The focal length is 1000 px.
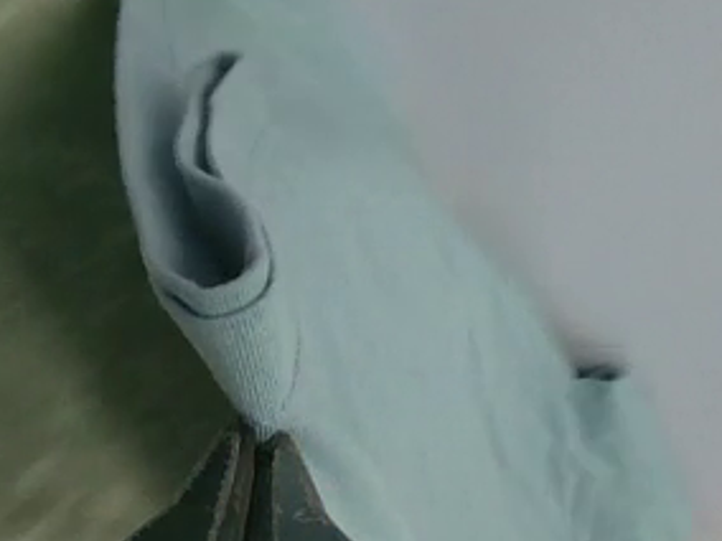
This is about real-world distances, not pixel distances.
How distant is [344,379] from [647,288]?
196 millimetres

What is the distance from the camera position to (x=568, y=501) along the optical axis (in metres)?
0.604

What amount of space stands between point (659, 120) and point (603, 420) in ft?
0.733

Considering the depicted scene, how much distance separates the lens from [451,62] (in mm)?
476

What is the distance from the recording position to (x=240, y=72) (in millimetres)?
408

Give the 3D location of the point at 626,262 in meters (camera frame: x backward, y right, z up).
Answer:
(-0.536, 0.140, 0.003)

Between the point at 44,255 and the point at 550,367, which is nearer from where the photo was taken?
the point at 44,255

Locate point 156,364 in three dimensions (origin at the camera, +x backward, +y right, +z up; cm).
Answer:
(-42.0, -8.8, -4.0)

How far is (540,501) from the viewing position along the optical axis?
57.6 cm

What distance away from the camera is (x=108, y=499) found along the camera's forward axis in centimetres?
40.1

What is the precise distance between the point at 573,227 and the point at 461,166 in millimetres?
67

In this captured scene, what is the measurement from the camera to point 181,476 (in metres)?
0.435

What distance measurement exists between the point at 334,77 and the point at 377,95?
0.033 m

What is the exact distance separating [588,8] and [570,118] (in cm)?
6.3

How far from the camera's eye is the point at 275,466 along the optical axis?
12.3cm

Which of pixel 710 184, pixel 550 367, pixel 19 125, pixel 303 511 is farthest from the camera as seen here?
pixel 550 367

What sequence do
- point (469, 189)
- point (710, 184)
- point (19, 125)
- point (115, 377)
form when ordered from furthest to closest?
point (469, 189)
point (710, 184)
point (115, 377)
point (19, 125)

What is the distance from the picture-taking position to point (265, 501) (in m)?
0.111

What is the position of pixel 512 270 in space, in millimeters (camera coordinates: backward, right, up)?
(-579, 86, -1)

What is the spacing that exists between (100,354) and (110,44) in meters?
0.123

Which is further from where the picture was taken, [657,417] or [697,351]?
[657,417]

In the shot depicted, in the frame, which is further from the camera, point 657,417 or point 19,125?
point 657,417

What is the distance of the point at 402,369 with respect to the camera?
1.582 feet
